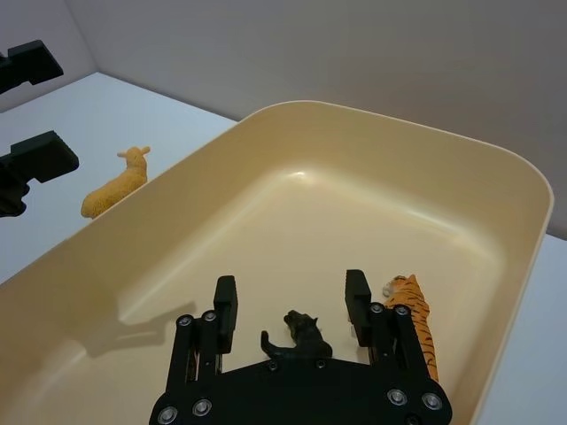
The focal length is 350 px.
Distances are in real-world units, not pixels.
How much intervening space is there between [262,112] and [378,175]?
122mm

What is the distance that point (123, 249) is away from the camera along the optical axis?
269 mm

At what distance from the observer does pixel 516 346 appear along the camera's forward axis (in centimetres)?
22.7

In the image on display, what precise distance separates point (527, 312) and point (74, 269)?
31.9cm

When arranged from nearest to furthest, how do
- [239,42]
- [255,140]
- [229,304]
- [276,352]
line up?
1. [229,304]
2. [276,352]
3. [255,140]
4. [239,42]

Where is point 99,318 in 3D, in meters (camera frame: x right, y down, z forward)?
(-0.140, 0.081, 0.265)

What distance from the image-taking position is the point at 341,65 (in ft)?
1.034

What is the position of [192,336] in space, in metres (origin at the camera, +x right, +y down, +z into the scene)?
(-0.036, 0.050, 0.141)

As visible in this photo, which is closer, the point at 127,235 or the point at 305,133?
the point at 127,235

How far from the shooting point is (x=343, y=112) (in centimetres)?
31.2

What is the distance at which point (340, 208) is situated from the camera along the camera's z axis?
1.075 ft

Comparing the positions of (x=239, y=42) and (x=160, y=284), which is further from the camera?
(x=239, y=42)

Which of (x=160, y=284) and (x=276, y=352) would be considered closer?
(x=276, y=352)

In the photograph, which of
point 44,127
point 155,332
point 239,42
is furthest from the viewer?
point 44,127

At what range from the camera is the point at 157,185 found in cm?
27.6

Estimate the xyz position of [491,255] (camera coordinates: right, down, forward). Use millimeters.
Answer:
(157, 32, 261)

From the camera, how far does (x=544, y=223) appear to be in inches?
7.59

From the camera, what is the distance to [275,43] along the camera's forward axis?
347mm

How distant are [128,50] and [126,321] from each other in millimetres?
450

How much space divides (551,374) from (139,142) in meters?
0.479

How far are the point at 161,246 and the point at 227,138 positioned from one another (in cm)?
10.9

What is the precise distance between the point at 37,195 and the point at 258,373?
1.405 ft

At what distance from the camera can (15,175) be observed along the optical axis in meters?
0.149
